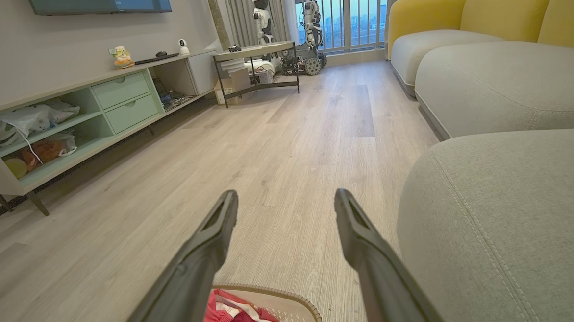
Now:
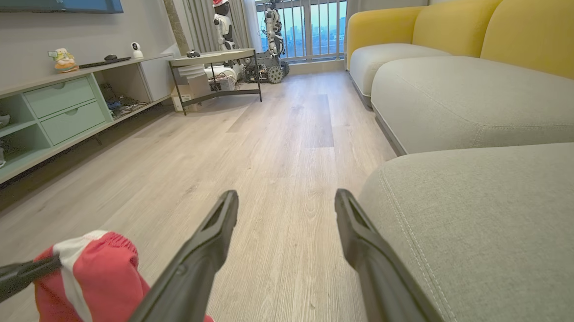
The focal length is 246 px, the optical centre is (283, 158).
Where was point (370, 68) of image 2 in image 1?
[414, 56]
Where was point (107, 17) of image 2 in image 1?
[157, 16]
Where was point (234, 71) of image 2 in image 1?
[272, 64]
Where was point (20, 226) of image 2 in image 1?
[91, 203]
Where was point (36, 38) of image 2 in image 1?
[98, 38]
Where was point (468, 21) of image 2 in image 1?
[524, 3]
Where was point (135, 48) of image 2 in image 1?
[182, 45]
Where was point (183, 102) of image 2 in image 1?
[225, 95]
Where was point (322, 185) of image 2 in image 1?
[363, 173]
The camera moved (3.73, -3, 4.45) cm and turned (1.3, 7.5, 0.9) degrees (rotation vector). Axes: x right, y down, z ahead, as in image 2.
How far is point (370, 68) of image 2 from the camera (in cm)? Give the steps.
Same point in image 1: (414, 56)
Lens distortion: small
Corrected for the turn = (414, 56) rotated by (-1.3, -7.5, -0.9) degrees = (373, 66)
Parallax in x = 373 - 370 = 3 px, too small to triangulate
Estimated depth ~ 165.0 cm
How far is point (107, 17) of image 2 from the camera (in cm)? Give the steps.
Same point in image 1: (157, 16)
Lens distortion: small
Corrected for the turn = (157, 16) rotated by (-1.3, -7.5, -0.9) degrees = (113, 15)
Parallax in x = 113 - 107 = 6 px, too small to triangulate
Estimated depth ~ 207.8 cm
